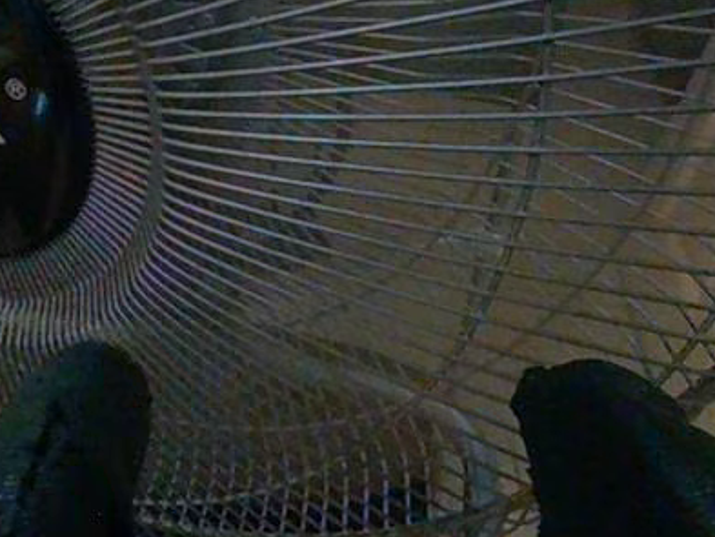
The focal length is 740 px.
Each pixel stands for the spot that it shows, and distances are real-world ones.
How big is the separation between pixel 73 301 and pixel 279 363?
6.4 centimetres

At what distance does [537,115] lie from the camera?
0.150 metres

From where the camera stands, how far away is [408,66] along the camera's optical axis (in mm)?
154

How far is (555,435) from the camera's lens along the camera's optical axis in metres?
0.092

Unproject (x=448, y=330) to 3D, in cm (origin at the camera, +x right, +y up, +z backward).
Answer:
(2.3, -1.6, -19.5)

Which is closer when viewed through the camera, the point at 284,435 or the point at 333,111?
the point at 333,111

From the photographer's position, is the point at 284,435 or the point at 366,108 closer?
the point at 366,108

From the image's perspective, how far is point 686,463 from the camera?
0.071 meters

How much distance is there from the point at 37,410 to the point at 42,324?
0.538 feet

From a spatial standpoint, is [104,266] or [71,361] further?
[104,266]

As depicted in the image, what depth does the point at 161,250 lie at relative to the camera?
7.67 inches

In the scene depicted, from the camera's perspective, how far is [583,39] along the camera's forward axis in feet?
0.453

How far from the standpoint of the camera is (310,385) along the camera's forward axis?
219mm

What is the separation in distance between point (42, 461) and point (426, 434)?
167mm

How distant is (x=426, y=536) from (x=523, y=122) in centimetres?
12.9

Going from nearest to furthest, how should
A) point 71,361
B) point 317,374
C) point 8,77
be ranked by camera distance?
point 71,361, point 8,77, point 317,374

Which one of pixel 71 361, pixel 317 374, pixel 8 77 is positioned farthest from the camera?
pixel 317 374

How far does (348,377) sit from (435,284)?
50 millimetres

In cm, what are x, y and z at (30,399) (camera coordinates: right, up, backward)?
(-3.5, -1.4, -7.4)

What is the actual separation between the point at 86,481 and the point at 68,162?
125 mm

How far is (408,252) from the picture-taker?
17.9 centimetres

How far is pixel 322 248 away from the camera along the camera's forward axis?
18.6 cm

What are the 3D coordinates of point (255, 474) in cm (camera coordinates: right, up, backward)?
(-3.5, -7.0, -24.7)
